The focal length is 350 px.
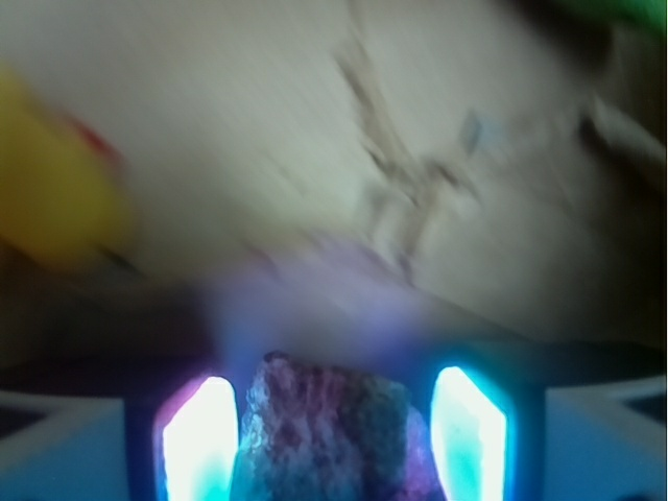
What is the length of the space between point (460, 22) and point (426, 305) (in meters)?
0.068

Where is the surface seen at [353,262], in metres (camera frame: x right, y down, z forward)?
(0.008, 0.002, 0.081)

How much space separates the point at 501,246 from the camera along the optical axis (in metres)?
0.086

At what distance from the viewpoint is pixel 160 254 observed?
0.072m

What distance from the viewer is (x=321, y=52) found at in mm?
72

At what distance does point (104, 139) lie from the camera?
6.6cm

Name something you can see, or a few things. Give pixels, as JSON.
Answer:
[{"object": "rock", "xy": [329, 439]}]

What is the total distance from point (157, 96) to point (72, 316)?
0.048 metres

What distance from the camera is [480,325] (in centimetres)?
8.9

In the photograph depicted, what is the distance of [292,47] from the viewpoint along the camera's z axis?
70mm

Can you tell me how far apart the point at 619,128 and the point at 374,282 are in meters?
0.081

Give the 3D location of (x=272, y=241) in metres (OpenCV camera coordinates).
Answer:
(-0.010, -0.003, 0.076)

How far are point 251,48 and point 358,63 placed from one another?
0.023 m

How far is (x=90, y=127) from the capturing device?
0.065 metres

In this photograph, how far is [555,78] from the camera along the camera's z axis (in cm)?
8.4
